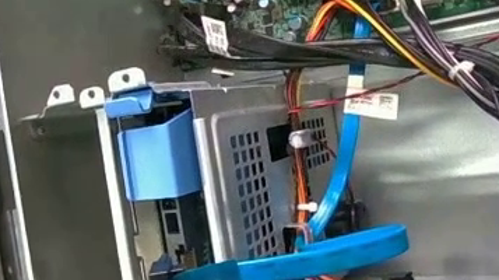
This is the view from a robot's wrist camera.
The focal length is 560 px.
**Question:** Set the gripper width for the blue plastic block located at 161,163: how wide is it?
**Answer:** 1.1 in.

